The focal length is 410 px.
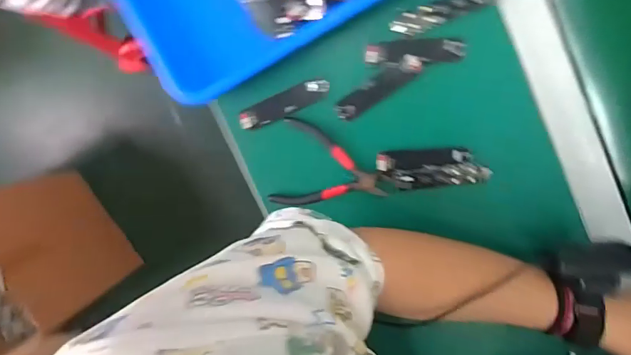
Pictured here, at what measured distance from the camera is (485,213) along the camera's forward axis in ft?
1.45

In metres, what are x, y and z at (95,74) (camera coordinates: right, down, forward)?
(-0.731, -0.344, 1.389)

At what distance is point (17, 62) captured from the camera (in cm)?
130.6

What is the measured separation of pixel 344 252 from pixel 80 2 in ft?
1.99

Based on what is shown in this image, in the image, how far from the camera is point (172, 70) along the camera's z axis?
1.316 feet

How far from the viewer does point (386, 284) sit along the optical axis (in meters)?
0.42

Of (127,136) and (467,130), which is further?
(127,136)

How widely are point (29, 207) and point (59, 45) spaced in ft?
1.87

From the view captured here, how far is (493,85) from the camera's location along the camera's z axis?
40.6 centimetres

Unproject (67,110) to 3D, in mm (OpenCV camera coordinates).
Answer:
(-836, -228, 1410)

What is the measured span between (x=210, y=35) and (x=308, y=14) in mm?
100

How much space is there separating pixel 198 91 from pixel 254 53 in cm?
6.6

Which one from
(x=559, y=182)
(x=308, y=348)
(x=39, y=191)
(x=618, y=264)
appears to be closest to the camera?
(x=308, y=348)

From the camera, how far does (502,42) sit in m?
0.39

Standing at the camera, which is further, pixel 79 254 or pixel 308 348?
pixel 79 254

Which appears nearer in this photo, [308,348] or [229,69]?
[308,348]

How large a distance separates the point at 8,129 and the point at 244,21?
1337 mm

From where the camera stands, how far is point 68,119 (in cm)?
142.2

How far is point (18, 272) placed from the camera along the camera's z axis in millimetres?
1012

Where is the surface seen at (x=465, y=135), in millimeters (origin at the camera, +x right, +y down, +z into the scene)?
(161, -45, 433)

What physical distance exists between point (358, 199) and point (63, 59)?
4.127ft

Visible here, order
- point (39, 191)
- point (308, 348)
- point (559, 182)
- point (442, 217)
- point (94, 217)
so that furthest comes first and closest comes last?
point (94, 217)
point (39, 191)
point (442, 217)
point (559, 182)
point (308, 348)

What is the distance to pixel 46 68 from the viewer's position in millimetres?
1340
